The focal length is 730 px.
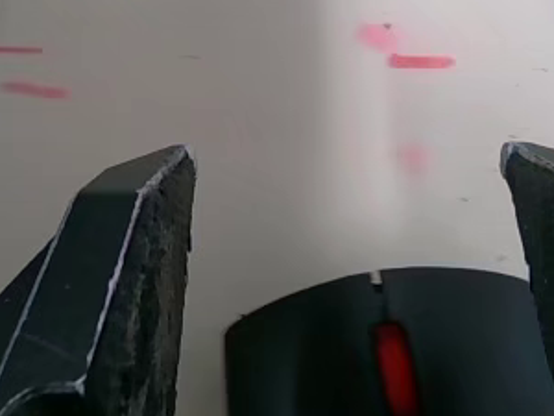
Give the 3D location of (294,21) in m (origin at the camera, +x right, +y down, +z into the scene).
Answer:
(0.004, -0.042, 0.158)

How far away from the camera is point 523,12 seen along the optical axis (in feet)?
0.51

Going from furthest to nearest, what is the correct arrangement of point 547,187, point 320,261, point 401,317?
point 320,261 > point 401,317 > point 547,187

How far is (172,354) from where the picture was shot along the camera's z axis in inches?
3.62

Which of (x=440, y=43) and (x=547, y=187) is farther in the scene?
(x=440, y=43)

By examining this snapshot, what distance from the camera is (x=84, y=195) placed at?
0.247 ft

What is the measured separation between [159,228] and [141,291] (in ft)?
0.04

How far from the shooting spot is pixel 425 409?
106 mm

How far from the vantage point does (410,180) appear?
5.75 inches

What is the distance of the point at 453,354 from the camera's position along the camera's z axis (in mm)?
109

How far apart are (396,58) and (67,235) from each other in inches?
3.99

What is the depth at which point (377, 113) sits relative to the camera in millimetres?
151

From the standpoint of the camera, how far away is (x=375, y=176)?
14.7 cm

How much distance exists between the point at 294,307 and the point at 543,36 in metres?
0.08

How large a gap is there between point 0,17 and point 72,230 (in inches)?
4.38

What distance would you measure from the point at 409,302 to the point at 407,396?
0.047 ft

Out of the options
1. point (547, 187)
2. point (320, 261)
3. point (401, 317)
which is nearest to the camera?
point (547, 187)

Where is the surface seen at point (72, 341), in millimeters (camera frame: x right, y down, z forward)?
(-17, 11, 62)

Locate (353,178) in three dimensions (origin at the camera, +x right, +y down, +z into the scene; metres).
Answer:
(0.015, -0.006, 0.147)

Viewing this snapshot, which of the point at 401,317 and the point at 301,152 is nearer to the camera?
the point at 401,317

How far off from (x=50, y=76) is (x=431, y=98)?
0.08 meters

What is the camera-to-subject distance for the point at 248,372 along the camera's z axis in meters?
0.12
